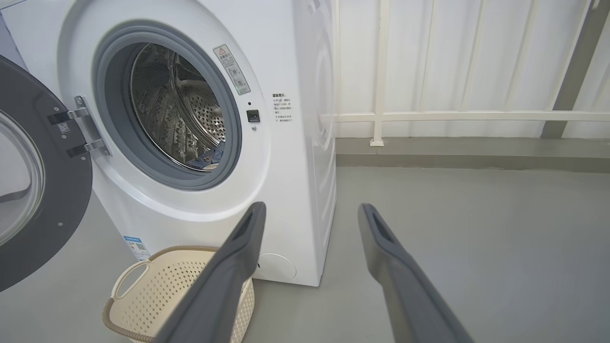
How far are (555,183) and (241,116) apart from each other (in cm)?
128.9

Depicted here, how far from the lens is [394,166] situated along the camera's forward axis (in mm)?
1211

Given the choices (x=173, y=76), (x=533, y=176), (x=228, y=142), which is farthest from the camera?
(x=533, y=176)

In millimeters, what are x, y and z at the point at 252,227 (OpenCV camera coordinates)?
(-20, 21, 85)

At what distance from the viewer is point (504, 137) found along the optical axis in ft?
3.958

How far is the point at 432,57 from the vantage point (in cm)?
103.9

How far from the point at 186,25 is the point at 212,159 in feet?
1.260

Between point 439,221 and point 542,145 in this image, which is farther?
point 542,145

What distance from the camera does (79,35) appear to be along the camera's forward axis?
1.330 feet

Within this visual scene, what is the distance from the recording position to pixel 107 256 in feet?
2.564

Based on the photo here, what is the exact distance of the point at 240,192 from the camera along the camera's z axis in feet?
1.672

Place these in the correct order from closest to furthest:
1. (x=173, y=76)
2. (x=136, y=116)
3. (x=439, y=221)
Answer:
(x=136, y=116)
(x=173, y=76)
(x=439, y=221)

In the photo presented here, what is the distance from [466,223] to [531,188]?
42.7 centimetres

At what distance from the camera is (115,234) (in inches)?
34.89

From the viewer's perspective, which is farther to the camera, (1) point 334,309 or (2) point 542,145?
(2) point 542,145

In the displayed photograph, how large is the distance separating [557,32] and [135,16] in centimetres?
146.8

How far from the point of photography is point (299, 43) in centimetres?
35.3

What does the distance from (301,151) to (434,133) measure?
3.646 ft

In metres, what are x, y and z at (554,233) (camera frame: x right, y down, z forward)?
(0.770, 0.196, 0.684)

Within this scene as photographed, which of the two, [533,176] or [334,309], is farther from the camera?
[533,176]

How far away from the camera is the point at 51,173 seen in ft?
1.423

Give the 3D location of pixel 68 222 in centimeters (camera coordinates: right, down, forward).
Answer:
(-51.1, 11.3, 47.5)

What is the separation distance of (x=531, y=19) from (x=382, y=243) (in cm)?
136.2
